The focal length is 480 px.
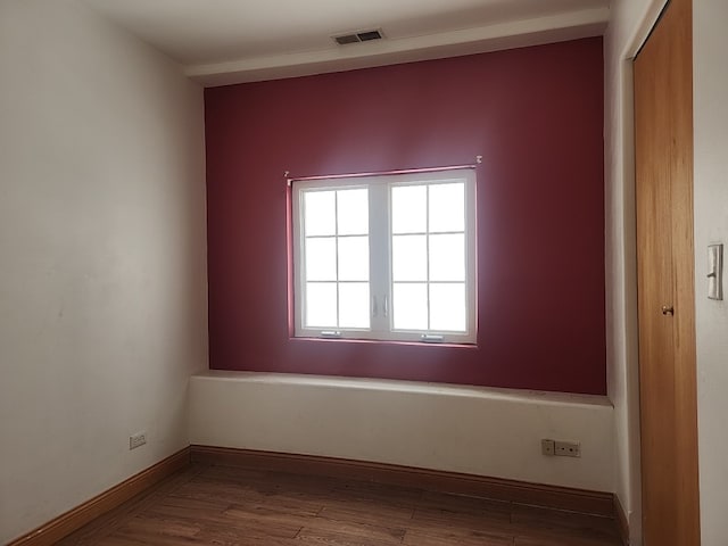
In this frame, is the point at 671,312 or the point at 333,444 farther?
the point at 333,444

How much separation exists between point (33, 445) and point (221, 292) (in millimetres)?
1467

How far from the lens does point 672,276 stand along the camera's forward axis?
62.5 inches

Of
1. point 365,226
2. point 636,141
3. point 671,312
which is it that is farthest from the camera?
point 365,226

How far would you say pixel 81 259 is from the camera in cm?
246

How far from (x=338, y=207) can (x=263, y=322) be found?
0.95 meters

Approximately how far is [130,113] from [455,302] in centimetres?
223

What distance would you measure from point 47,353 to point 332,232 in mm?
1749

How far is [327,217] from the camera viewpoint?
3283 millimetres

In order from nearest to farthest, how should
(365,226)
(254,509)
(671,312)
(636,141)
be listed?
1. (671,312)
2. (636,141)
3. (254,509)
4. (365,226)

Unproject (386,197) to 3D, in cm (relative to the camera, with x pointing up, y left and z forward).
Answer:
(49, -14, 311)

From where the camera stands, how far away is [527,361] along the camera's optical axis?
2826 millimetres

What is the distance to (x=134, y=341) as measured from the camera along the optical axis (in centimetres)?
280

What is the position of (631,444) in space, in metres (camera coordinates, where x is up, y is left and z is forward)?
(-0.76, -1.19, 2.14)

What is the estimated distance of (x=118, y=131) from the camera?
2701 millimetres

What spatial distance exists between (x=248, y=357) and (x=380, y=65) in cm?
214

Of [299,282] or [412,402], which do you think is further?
[299,282]

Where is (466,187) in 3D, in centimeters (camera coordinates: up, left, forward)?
(53, -63, 296)

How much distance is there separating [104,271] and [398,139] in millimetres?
1871

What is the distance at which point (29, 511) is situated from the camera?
217 cm

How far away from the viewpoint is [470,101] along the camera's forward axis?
2.89 m

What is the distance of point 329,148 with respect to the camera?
3.17 meters
